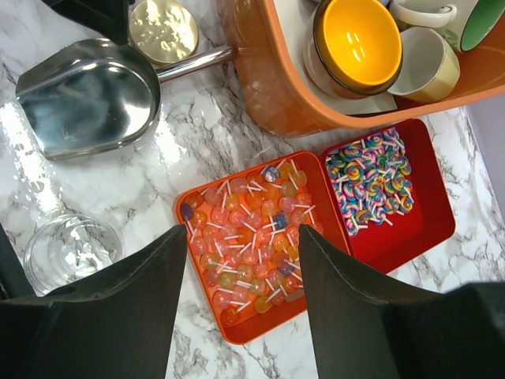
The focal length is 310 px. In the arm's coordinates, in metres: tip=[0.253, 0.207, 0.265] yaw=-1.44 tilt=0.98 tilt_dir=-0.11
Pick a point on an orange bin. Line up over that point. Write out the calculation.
Orange bin: at (255, 324)
Going straight down, the gripper lands at: (184, 221)
Gap right in the picture ≈ 0.084 m
Gap up in the picture ≈ -0.129 m
Picture right, in the arm's axes = (cos(yaw), sin(yaw)) = (cos(-1.44), sin(-1.44)) = (0.130, -0.991)
Picture up, in the arm's axes = (-sin(yaw), cos(yaw)) = (0.991, 0.130)
Move = gap right × picture right + gap up × picture up = 0.084 × (0.130, -0.991) + (-0.129) × (0.991, 0.130) = (-0.117, -0.100) m
Goal = tip + move = (0.253, 0.207) + (-0.117, -0.100) = (0.136, 0.107) m
Distance to move = √((-0.117)² + (-0.100)²) = 0.154 m
Already lined up (within 0.02 m)? 0.154 ≥ 0.02, so no
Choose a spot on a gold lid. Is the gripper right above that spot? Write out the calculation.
Gold lid: at (163, 29)
Going straight down, the gripper lands at: (184, 221)
Gap right in the picture ≈ -0.028 m
Gap up in the picture ≈ 0.235 m
Picture right, in the arm's axes = (cos(yaw), sin(yaw)) = (cos(-1.44), sin(-1.44)) = (0.130, -0.991)
Picture up, in the arm's axes = (-sin(yaw), cos(yaw)) = (0.991, 0.130)
Move = gap right × picture right + gap up × picture up = -0.028 × (0.130, -0.991) + 0.235 × (0.991, 0.130) = (0.229, 0.058) m
Goal = tip + move = (0.253, 0.207) + (0.229, 0.058) = (0.482, 0.265) m
Distance to move = √(0.229² + 0.058²) = 0.236 m
Lined up (within 0.02 m)? 0.236 ≥ 0.02, so no
